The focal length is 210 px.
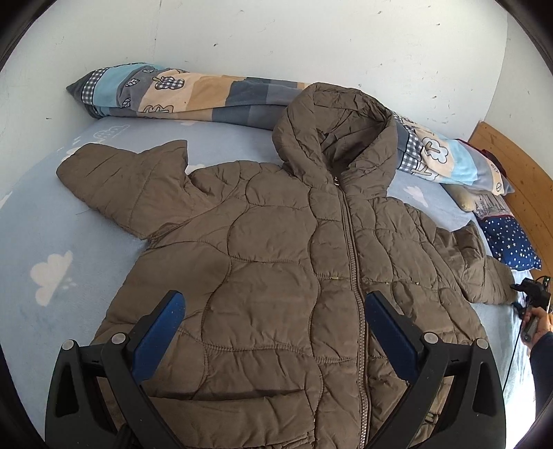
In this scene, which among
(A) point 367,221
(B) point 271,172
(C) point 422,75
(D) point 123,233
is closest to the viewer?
(D) point 123,233

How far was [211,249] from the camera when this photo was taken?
0.710 feet

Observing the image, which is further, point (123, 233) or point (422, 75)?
point (422, 75)

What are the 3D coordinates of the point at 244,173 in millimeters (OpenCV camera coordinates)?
(-51, -95, 339)

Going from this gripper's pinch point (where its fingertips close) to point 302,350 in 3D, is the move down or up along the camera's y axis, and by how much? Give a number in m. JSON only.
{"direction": "down", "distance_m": 0.067}

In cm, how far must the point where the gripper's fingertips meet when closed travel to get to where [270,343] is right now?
6.5

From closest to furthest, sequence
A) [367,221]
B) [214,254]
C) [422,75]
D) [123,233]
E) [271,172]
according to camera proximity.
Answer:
[214,254] < [123,233] < [367,221] < [271,172] < [422,75]

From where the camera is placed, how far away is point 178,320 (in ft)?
0.31

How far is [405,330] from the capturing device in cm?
6.8

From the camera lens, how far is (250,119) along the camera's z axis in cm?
54.4

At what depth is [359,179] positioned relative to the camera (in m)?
0.37

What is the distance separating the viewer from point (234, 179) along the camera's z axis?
0.33 meters

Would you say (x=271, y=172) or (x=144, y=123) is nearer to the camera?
(x=271, y=172)

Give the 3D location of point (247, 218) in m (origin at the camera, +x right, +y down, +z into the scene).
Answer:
(-0.035, -0.016, 0.265)

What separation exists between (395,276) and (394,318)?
20.0 cm

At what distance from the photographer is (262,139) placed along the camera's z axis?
0.52m

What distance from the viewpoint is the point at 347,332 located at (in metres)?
0.18

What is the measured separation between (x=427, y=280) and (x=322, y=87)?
430 mm

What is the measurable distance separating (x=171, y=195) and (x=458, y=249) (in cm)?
48.9

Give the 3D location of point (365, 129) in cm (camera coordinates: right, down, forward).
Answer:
(20.7, -23.6, 42.0)

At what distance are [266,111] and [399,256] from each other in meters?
0.49

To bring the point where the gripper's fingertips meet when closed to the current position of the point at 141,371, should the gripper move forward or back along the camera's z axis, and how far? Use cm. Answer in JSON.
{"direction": "back", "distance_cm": 7.6}

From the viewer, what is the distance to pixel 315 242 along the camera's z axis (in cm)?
26.4

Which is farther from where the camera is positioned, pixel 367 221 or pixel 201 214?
pixel 367 221

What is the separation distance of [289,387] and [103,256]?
0.863 ft

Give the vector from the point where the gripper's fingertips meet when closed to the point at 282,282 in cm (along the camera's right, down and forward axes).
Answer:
(0.7, 1.6, 7.6)

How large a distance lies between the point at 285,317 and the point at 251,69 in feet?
3.44
